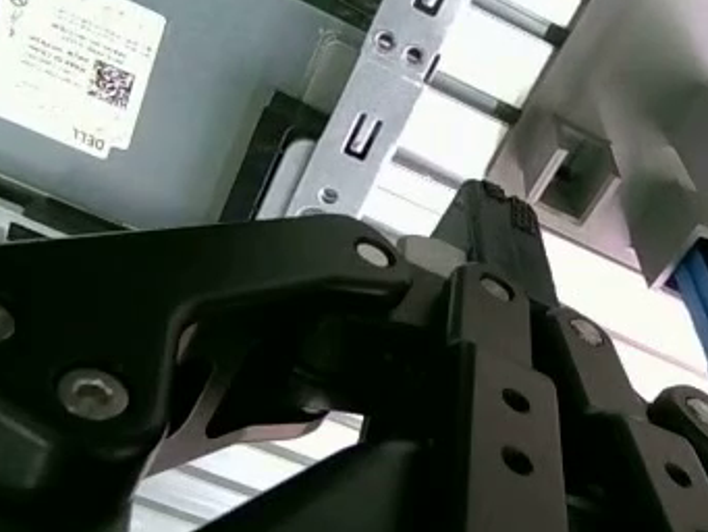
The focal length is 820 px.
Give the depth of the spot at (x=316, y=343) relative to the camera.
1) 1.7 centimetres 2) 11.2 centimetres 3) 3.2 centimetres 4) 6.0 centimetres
2
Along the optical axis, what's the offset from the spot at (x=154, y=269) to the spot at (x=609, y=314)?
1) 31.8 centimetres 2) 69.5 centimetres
1
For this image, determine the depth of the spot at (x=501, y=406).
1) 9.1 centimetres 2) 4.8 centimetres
1
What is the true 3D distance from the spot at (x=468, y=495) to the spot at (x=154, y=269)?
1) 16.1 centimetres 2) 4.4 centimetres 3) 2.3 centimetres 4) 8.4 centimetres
2
